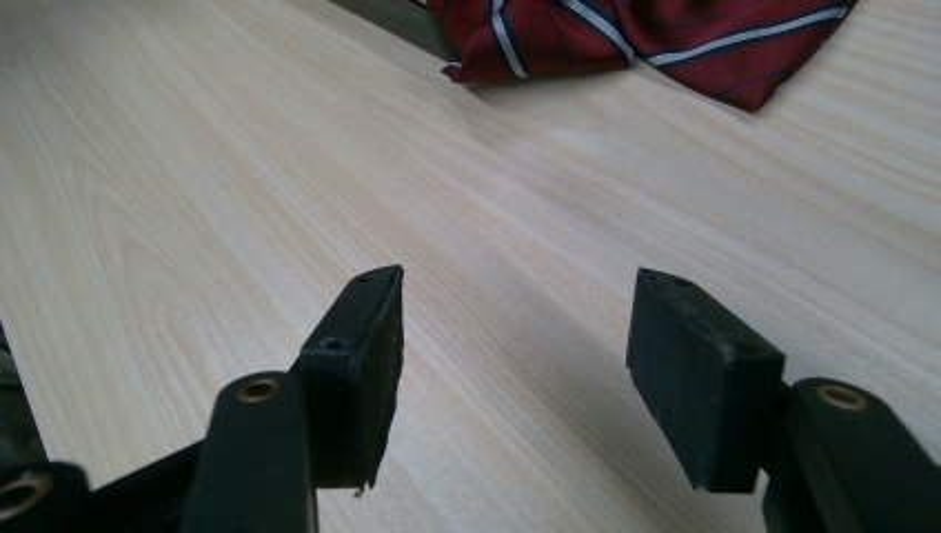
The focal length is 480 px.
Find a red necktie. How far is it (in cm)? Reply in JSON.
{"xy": [646, 34], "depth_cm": 17.5}
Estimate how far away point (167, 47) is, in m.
0.282
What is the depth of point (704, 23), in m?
0.175
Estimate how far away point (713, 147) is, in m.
0.161
